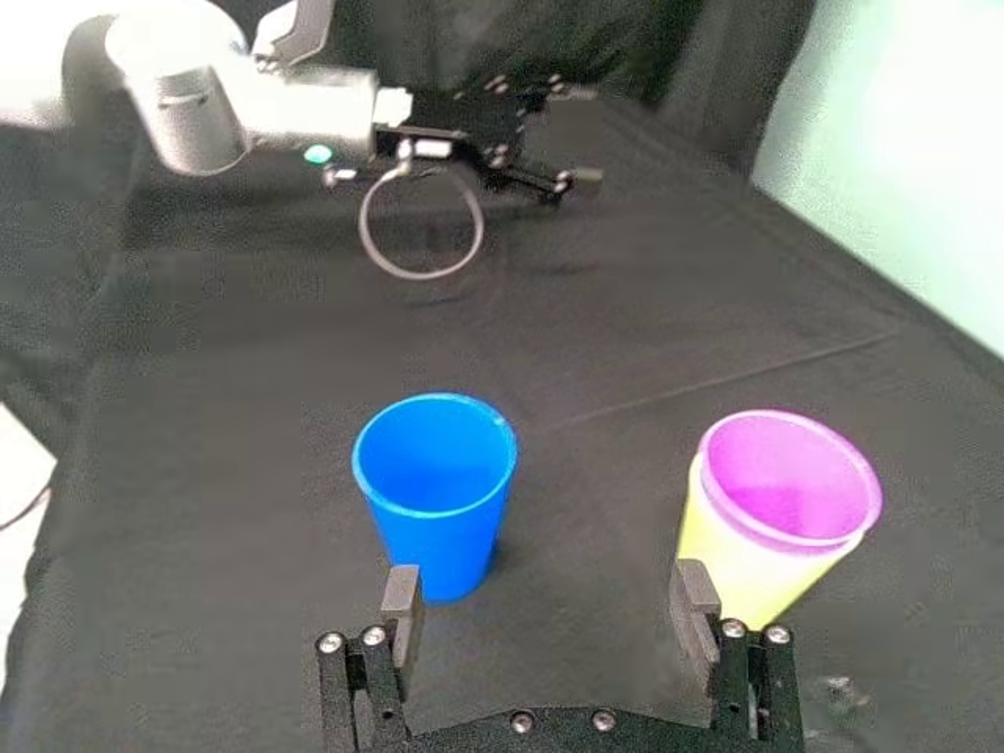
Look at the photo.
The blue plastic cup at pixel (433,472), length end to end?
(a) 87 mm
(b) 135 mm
a
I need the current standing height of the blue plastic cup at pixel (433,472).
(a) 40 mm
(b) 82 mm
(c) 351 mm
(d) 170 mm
b
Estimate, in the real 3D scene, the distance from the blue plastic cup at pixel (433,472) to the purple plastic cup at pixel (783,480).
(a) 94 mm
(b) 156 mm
b
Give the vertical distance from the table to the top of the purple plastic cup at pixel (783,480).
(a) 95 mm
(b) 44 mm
a
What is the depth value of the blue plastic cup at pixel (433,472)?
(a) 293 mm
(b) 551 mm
a
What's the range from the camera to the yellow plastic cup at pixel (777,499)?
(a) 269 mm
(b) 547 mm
a
